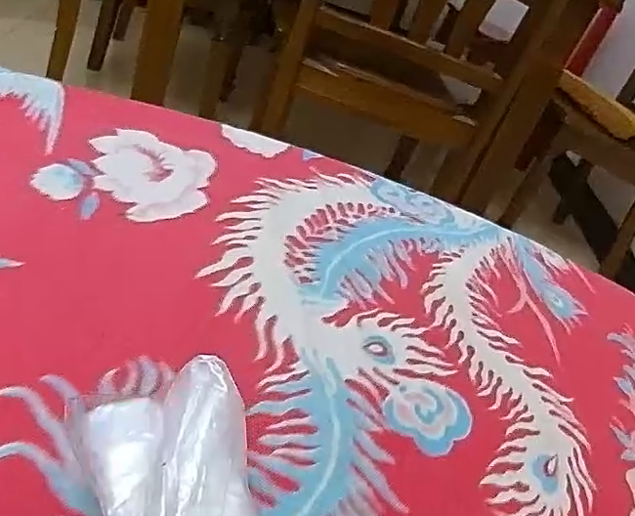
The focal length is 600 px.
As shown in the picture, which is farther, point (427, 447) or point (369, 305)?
point (369, 305)

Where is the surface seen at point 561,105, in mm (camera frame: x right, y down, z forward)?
(588, -385, 1340)

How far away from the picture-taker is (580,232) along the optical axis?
190.7 centimetres

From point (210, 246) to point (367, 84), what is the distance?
760 mm

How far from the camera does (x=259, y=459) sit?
168 mm

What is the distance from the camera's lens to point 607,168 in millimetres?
1381

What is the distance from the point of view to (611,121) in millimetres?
1384

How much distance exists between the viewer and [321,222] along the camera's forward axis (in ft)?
0.92

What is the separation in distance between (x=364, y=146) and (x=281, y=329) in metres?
1.55

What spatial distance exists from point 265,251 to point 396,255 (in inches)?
2.66

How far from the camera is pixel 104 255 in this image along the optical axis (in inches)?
8.33

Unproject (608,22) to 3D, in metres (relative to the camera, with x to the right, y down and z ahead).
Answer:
(1.006, -0.838, 1.786)

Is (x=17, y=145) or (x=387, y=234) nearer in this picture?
(x=17, y=145)

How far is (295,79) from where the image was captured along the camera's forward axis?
0.93m

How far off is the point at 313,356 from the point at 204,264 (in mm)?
55

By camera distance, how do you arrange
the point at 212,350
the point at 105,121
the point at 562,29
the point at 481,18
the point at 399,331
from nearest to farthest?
the point at 212,350 < the point at 399,331 < the point at 105,121 < the point at 481,18 < the point at 562,29

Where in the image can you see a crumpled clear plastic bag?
(176, 507)

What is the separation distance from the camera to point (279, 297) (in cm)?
22.8
